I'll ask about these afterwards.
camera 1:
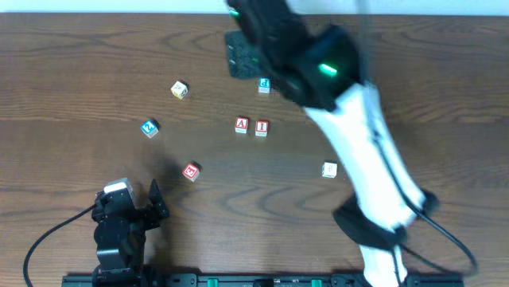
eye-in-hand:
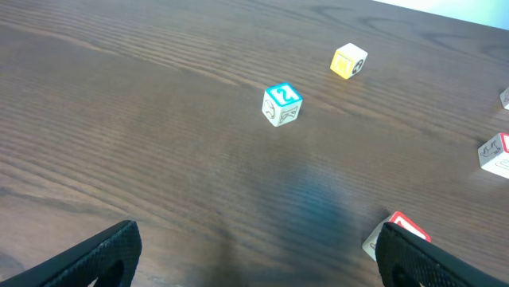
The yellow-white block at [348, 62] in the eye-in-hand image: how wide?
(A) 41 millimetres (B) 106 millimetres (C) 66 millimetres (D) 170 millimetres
A
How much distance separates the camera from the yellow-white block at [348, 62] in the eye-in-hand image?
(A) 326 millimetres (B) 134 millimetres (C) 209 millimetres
A
